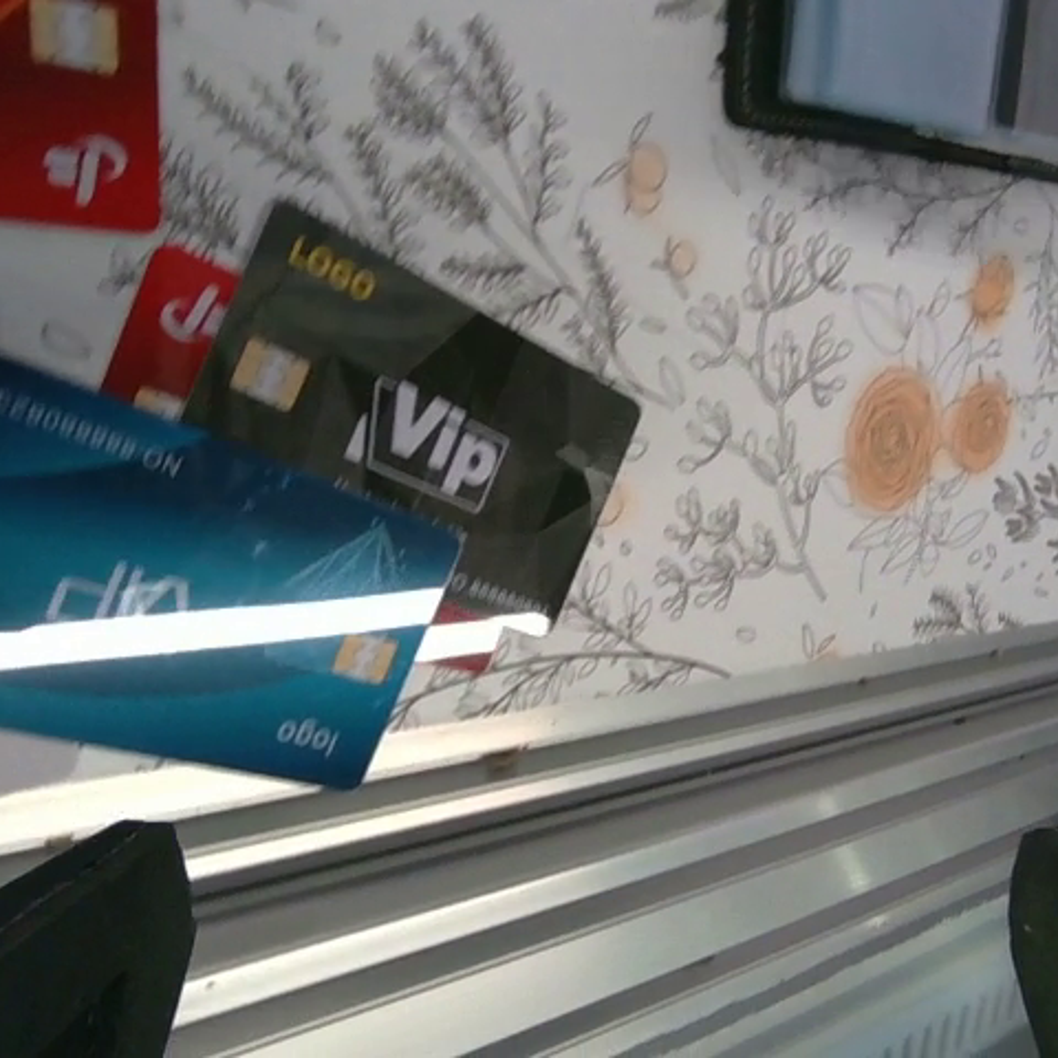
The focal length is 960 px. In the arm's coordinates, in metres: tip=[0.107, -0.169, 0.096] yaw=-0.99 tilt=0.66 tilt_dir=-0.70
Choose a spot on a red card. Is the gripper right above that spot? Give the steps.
Red card: at (162, 309)
Going straight down, the gripper lands at: (291, 618)
Gap right in the picture ≈ -0.015 m
Gap up in the picture ≈ 0.054 m
Picture right, in the arm's axes = (cos(yaw), sin(yaw)) = (cos(-0.99), sin(-0.99)) = (0.549, -0.836)
Picture up, in the arm's axes = (-sin(yaw), cos(yaw)) = (0.836, 0.549)
Move = gap right × picture right + gap up × picture up = -0.015 × (0.549, -0.836) + 0.054 × (0.836, 0.549) = (0.037, 0.042) m
New position = tip + move = (0.107, -0.169) + (0.037, 0.042) = (0.144, -0.127) m
Length of the move = √(0.037² + 0.042²) = 0.056 m
Lined up (within 0.02 m)? 0.056 ≥ 0.02, so no
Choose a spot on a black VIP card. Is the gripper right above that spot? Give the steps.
Black VIP card: at (406, 433)
Going straight down, the gripper lands at: (291, 618)
Gap right in the picture ≈ 0.025 m
Gap up in the picture ≈ 0.030 m
Picture right, in the arm's axes = (cos(yaw), sin(yaw)) = (cos(-0.99), sin(-0.99)) = (0.549, -0.836)
Picture up, in the arm's axes = (-sin(yaw), cos(yaw)) = (0.836, 0.549)
Move = gap right × picture right + gap up × picture up = 0.025 × (0.549, -0.836) + 0.030 × (0.836, 0.549) = (0.039, -0.004) m
New position = tip + move = (0.107, -0.169) + (0.039, -0.004) = (0.146, -0.173) m
Length of the move = √(0.039² + (-0.004)²) = 0.039 m
Lined up (within 0.02 m)? 0.039 ≥ 0.02, so no
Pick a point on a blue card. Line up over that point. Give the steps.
Blue card: at (144, 574)
Going straight down, the gripper lands at: (291, 618)
Gap right in the picture ≈ -0.022 m
Gap up in the picture ≈ 0.013 m
Picture right, in the arm's axes = (cos(yaw), sin(yaw)) = (cos(-0.99), sin(-0.99)) = (0.549, -0.836)
Picture up, in the arm's axes = (-sin(yaw), cos(yaw)) = (0.836, 0.549)
Move = gap right × picture right + gap up × picture up = -0.022 × (0.549, -0.836) + 0.013 × (0.836, 0.549) = (-0.001, 0.026) m
New position = tip + move = (0.107, -0.169) + (-0.001, 0.026) = (0.106, -0.143) m
Length of the move = √((-0.001)² + 0.026²) = 0.026 m
Lined up to begin with (within 0.02 m)? 0.026 ≥ 0.02, so no
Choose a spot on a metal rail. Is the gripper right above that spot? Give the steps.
Metal rail: at (706, 816)
Going straight down, the gripper lands at: (291, 618)
Gap right in the picture ≈ 0.100 m
Gap up in the picture ≈ -0.077 m
Picture right, in the arm's axes = (cos(yaw), sin(yaw)) = (cos(-0.99), sin(-0.99)) = (0.549, -0.836)
Picture up, in the arm's axes = (-sin(yaw), cos(yaw)) = (0.836, 0.549)
Move = gap right × picture right + gap up × picture up = 0.100 × (0.549, -0.836) + (-0.077) × (0.836, 0.549) = (-0.009, -0.126) m
New position = tip + move = (0.107, -0.169) + (-0.009, -0.126) = (0.098, -0.295) m
Length of the move = √((-0.009)² + (-0.126)²) = 0.126 m
Lined up (within 0.02 m)? 0.126 ≥ 0.02, so no
